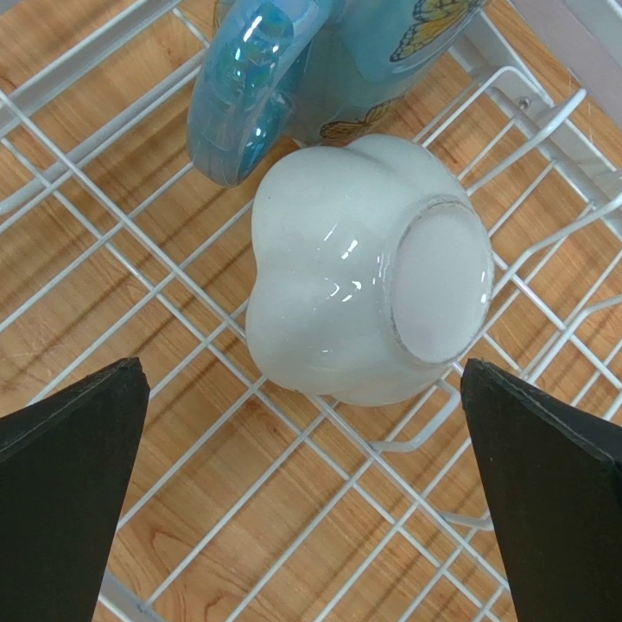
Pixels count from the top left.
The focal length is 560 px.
For the glossy white bowl at (367, 309), what's the left/right correction for the gripper, in centimetres? Right by 1.7 centimetres.
How far laterally do the gripper fingers have to travel to be aligned with the blue mug at (325, 72), in centimetres? Right by 0.6 centimetres.
Tell me whether the jaws would still fall short of the glossy white bowl at (367, 309) once pushed 4 centimetres along their axis. (yes/no) No.
Along the line the hand is pointing, how far ahead of the fingertips does the blue mug at (325, 72) lie, in centimetres? 8.5 centimetres.
